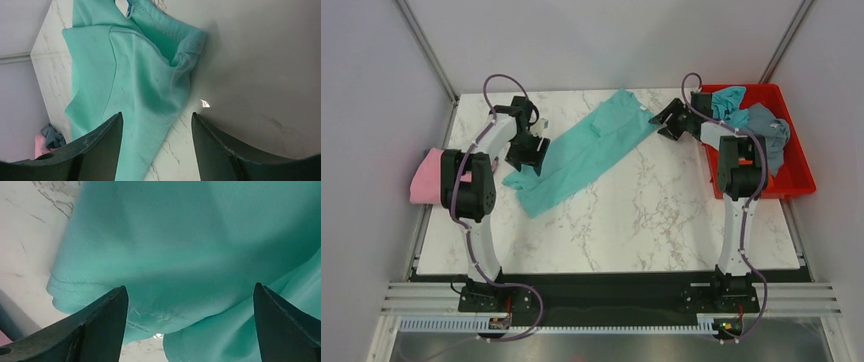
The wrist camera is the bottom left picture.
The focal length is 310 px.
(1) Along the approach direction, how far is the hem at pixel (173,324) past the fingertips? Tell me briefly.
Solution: Approx. 9 mm.
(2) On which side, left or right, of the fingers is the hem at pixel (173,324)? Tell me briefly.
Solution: Pretty sure it's left.
